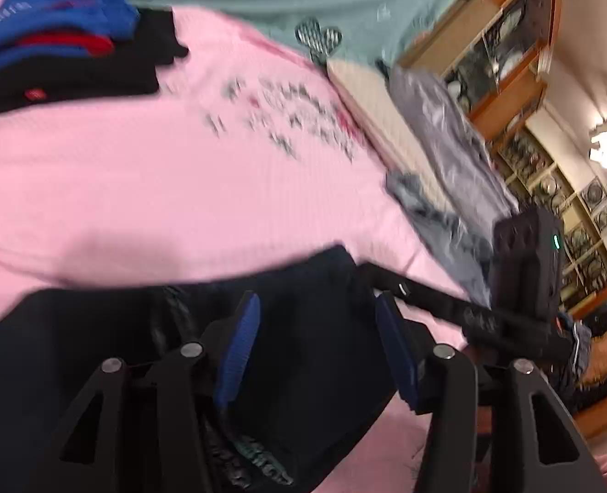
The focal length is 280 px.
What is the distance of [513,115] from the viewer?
2.088 m

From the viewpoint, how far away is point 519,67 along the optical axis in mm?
1290

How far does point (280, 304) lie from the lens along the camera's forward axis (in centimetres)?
20.0

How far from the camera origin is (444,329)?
329 millimetres

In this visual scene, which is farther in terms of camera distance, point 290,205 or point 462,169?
point 462,169

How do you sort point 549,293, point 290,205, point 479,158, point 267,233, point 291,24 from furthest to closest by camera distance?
point 479,158 → point 291,24 → point 290,205 → point 267,233 → point 549,293

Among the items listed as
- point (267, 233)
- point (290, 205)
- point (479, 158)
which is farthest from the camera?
point (479, 158)

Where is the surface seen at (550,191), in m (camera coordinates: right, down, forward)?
(3.429, -0.682, 2.752)

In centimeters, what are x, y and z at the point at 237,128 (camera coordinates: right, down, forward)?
(-8.4, -14.7, 32.6)

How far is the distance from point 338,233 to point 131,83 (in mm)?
302

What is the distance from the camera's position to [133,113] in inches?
9.15

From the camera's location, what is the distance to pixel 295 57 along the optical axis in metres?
0.549

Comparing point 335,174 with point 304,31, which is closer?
point 335,174

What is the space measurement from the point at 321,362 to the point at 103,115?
0.300m

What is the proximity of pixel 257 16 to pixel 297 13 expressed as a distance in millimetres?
111

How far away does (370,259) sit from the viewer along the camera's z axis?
344mm

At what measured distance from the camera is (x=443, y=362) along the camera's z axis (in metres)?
0.070

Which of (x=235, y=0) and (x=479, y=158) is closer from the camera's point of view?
(x=235, y=0)

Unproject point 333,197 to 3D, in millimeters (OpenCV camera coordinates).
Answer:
(40, -65, 373)

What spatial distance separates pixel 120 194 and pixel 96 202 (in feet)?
0.076

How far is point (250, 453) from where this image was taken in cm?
13.4

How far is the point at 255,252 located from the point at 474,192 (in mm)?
547

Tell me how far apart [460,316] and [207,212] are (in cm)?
21.2
